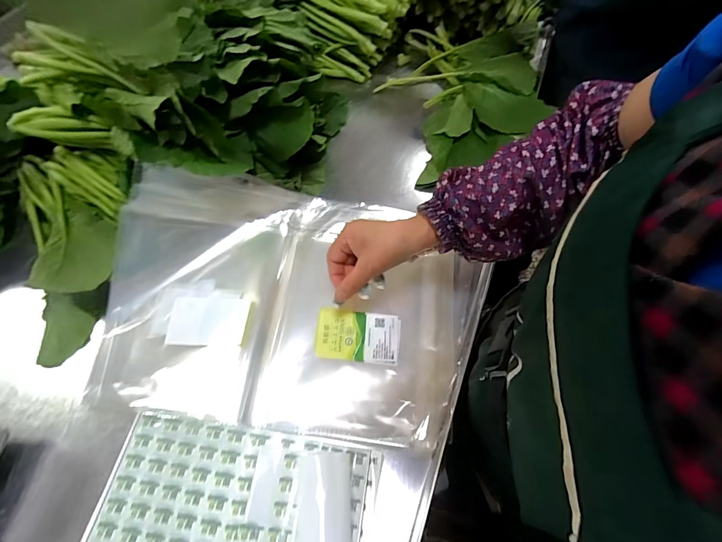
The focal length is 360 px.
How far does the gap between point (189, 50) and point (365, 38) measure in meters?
0.337

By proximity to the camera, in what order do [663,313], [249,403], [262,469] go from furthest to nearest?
1. [249,403]
2. [262,469]
3. [663,313]

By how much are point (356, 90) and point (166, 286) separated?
0.519 meters

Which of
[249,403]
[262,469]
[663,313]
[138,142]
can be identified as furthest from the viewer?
[138,142]

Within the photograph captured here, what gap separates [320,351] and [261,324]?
0.083 m

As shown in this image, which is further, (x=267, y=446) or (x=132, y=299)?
(x=132, y=299)

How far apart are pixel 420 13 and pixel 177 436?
33.78 inches

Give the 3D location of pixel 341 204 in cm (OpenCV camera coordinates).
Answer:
(-3.1, -10.3, 55.3)

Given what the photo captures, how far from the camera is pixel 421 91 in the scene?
2.284 ft

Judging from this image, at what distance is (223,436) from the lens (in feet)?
1.295

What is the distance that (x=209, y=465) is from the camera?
384 millimetres

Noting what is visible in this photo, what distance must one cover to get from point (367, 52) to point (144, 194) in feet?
1.624

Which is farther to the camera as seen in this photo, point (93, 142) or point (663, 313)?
point (93, 142)

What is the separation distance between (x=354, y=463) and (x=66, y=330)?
1.357ft

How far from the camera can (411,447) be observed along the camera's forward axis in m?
0.384

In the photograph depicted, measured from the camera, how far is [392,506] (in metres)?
0.358

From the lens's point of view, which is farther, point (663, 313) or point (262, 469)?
point (262, 469)

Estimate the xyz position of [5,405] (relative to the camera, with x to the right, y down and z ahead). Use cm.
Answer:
(-42.9, 16.2, 43.0)

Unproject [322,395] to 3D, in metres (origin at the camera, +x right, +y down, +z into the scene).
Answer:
(-0.045, 0.147, 0.418)

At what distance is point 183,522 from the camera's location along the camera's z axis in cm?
36.2

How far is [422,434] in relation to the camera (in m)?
0.390

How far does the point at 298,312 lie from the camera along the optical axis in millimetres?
463

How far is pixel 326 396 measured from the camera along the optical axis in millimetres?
418
